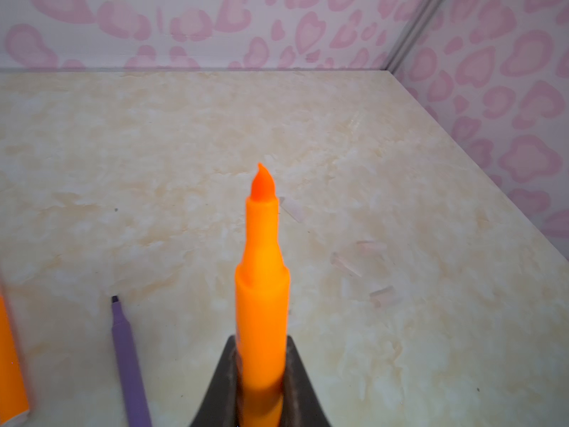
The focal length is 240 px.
What's nearer the camera in this picture, the spot at pixel [225, 259] or the orange pen @ [261, 296]?
a) the orange pen @ [261, 296]
b) the spot at pixel [225, 259]
-> a)
the spot at pixel [388, 203] or the spot at pixel [520, 26] nearer to camera
a) the spot at pixel [520, 26]
b) the spot at pixel [388, 203]
-> b)
the depth at the spot at pixel [473, 79]?
a) 289 mm
b) 203 mm
c) 586 mm
d) 412 mm
-> c)
Using depth, how far is the orange pen @ [261, 296] from the spot at pixel [225, 259]?
a) 344 mm
b) 146 mm
c) 224 mm
-> c)
Report the depth value at the spot at pixel [528, 173].
a) 1194 mm
b) 549 mm
c) 252 mm
-> b)
The spot at pixel [36, 219] and the spot at pixel [532, 137]: distance?
a) 825 mm
b) 2794 mm
c) 1518 mm
-> a)
